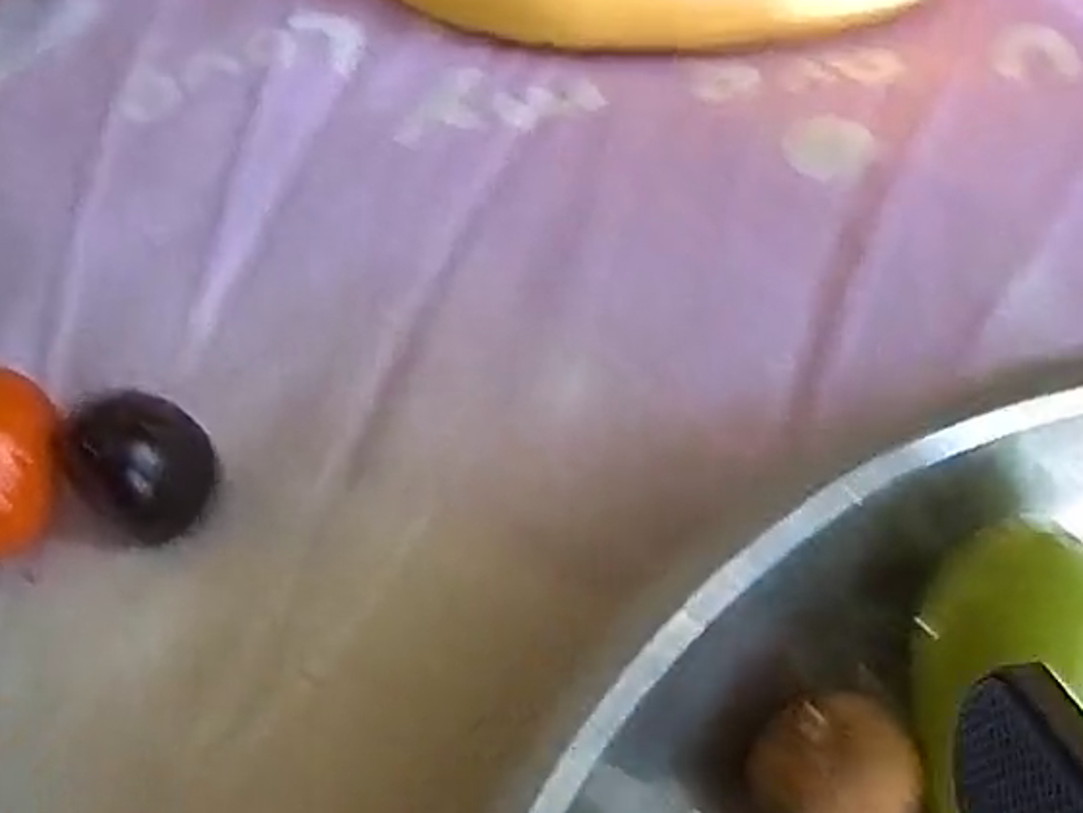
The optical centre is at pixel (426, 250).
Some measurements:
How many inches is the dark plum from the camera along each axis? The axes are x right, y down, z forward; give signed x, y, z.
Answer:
[-2.1, 1.0, 7.9]
